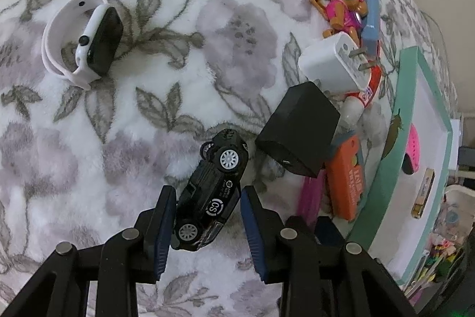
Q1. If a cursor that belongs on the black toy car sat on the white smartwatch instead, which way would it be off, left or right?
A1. left

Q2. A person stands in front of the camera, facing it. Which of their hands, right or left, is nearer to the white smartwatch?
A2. right

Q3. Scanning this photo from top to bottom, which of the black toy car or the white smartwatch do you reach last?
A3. the black toy car

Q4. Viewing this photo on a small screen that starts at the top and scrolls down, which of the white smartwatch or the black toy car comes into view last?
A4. the black toy car

